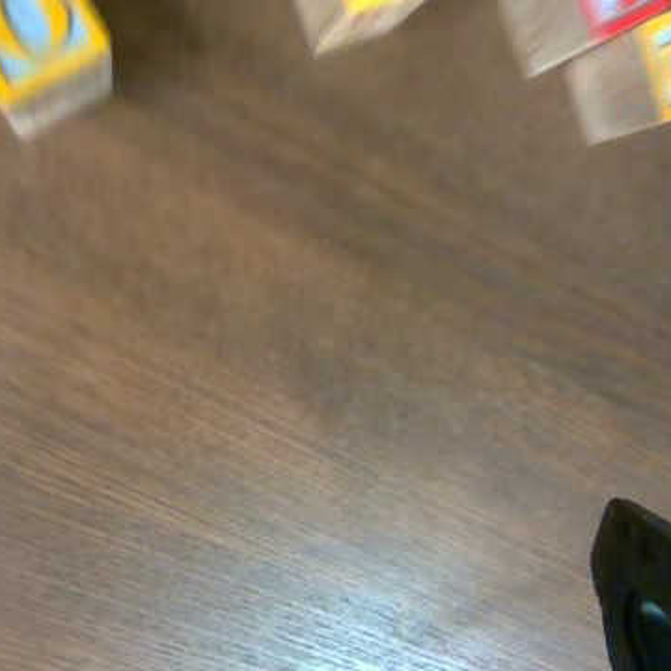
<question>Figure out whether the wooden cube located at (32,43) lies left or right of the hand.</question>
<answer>left</answer>
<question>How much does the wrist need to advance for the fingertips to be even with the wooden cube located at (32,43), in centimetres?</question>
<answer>8.4 cm</answer>
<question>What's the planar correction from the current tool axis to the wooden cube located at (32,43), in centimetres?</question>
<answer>left: 5.2 cm and up: 7.2 cm</answer>
